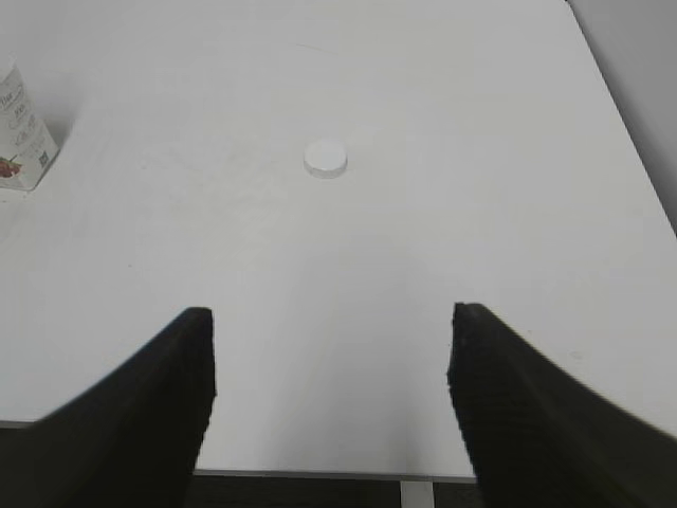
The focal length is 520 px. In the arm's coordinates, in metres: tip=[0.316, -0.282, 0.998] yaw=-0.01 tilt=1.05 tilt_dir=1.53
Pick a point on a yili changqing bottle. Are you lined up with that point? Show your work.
Yili changqing bottle: at (23, 131)
Spot straight below the gripper: (307, 507)
Offset right in the image ≈ -0.228 m
Offset up in the image ≈ 0.258 m
Image right, in the arm's axes = (cos(yaw), sin(yaw)) = (cos(-0.01), sin(-0.01)) = (1.000, -0.010)
Image up, in the arm's axes = (-sin(yaw), cos(yaw)) = (0.010, 1.000)
Move = offset right * image right + offset up * image up = -0.228 * (1.000, -0.010) + 0.258 * (0.010, 1.000) = (-0.225, 0.260) m
Target = tip + move = (0.316, -0.282) + (-0.225, 0.260) = (0.091, -0.022) m
Length of the move = sqrt((-0.225)^2 + 0.260^2) = 0.344 m
Lined up (within 0.02 m)? 0.344 >= 0.02, so no
